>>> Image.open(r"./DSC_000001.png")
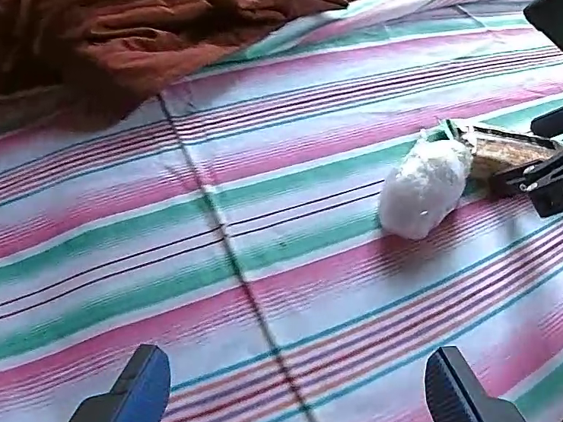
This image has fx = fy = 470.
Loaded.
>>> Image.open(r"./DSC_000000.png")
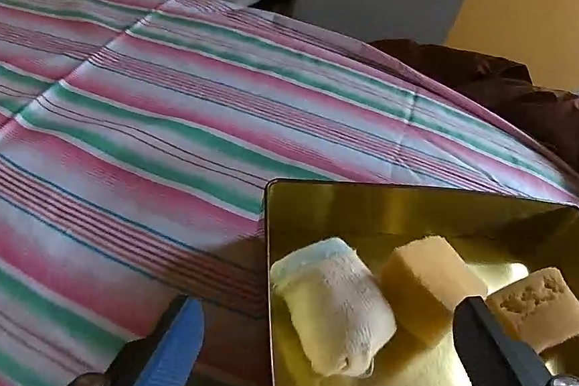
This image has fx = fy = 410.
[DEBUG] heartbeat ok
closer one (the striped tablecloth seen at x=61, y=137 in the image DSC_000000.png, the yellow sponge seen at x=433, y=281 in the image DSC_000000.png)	The yellow sponge
